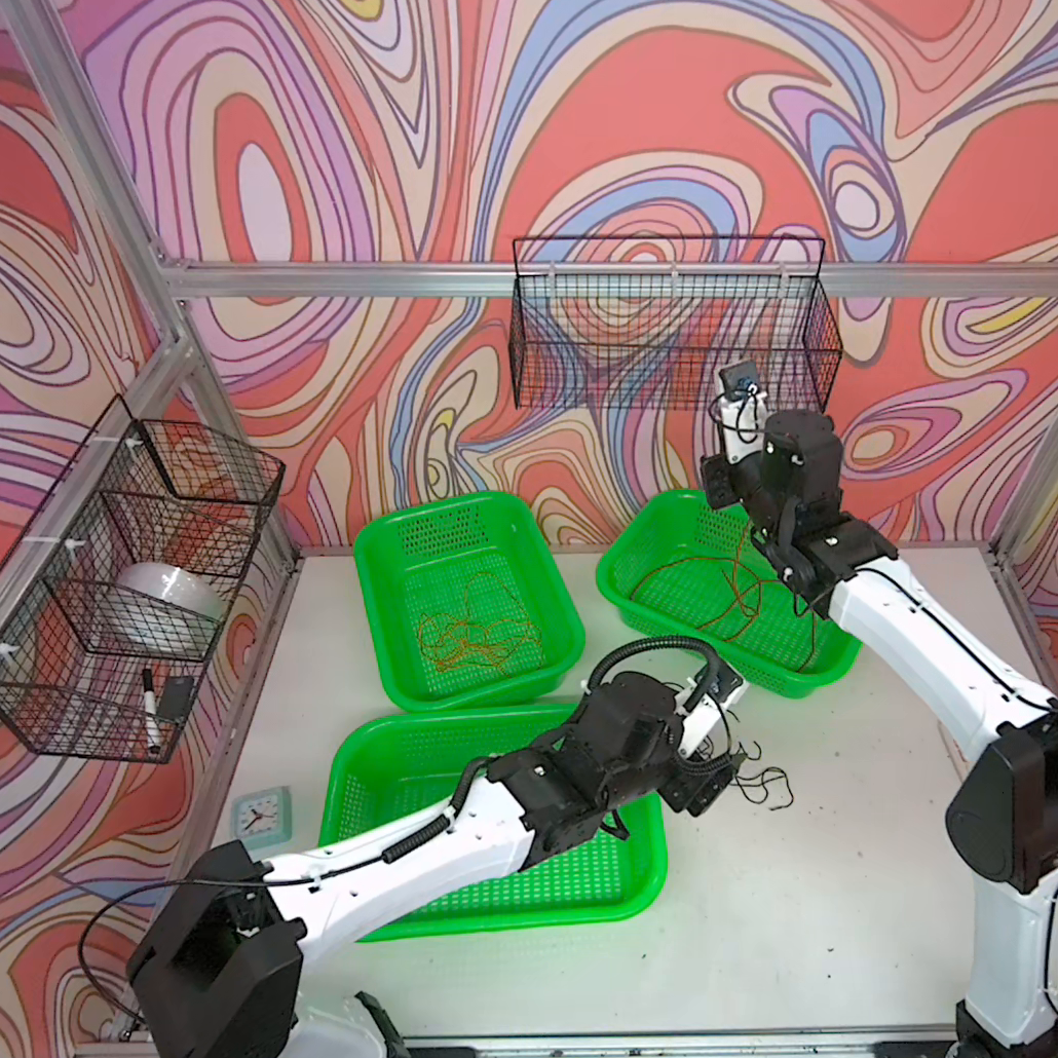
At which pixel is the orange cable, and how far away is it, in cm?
(493, 628), 111.7 cm
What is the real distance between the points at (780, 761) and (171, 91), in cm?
102.3
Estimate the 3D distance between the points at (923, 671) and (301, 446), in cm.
93.9
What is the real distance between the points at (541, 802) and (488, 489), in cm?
73.2
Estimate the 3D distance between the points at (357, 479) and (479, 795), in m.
0.772
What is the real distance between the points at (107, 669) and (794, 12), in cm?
96.2
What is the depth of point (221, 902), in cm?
46.7
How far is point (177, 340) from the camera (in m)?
0.945
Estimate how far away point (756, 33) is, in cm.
77.3
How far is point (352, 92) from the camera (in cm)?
80.0
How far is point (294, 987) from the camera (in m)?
0.424
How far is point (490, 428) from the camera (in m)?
1.110
